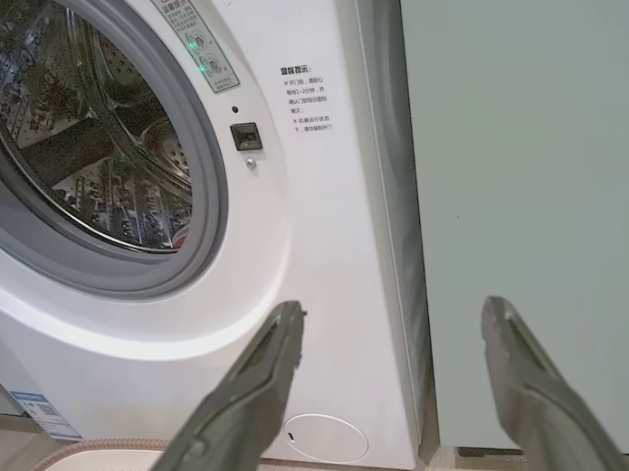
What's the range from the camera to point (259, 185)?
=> 0.405 m.
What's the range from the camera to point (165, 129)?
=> 0.837 m.
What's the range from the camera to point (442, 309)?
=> 0.407 m.
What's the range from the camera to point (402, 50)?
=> 0.311 m.
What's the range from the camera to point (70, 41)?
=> 0.721 m.
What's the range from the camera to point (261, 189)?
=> 0.406 m.
